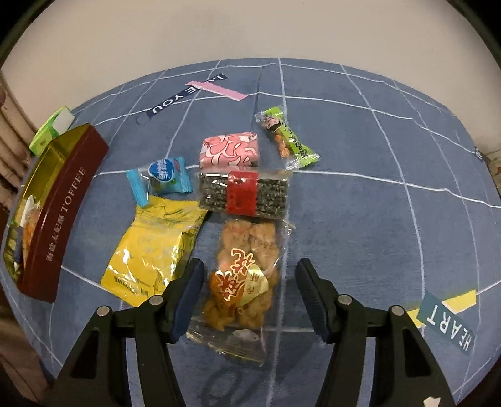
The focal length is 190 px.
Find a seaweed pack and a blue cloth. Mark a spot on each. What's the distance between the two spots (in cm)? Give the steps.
Seaweed pack: pixel (244, 194), depth ≈ 11.7 cm
Blue cloth: pixel (360, 219), depth ≈ 13.6 cm
Gap across the image ≈ 9.3 cm
Depth gap = 13.6 - 11.7 = 1.9 cm
Total distance = √(gap across the image² + depth gap²) = √(9.3² + 1.9²) = 9.5 cm
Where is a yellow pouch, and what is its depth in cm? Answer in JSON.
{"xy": [153, 247], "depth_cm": 12.0}
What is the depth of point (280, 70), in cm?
25.5
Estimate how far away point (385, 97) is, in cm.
21.8
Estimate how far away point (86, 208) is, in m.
0.167
